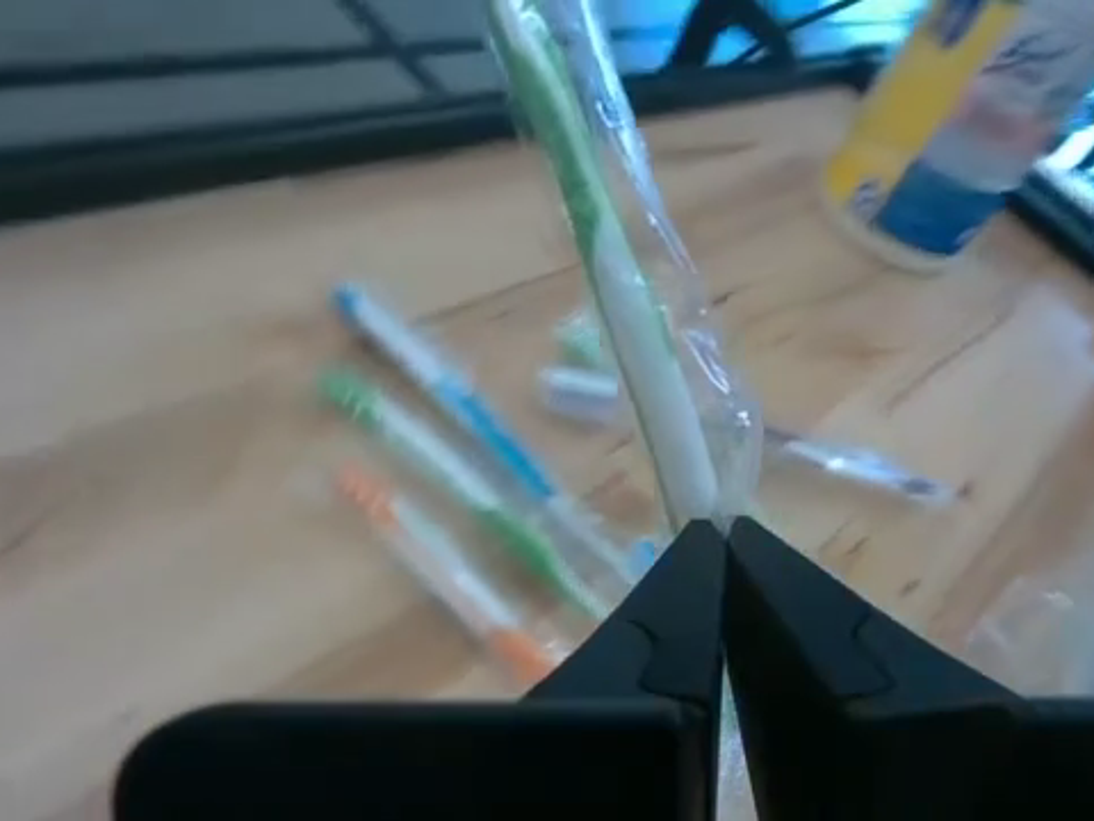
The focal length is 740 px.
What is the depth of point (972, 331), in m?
0.466
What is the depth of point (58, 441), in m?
0.225
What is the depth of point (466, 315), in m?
0.319
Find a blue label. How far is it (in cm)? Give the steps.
Location: (935, 213)
Opposite edges: (923, 249), (952, 179)
Size in pixels = sqrt((952 - 923)^2 + (249 - 179)^2) = 76 px
Actual size: about 4.5 cm
Depth = focal length * actual size / size in pixels = 740 * 4.5 / 76 = 43.8 cm
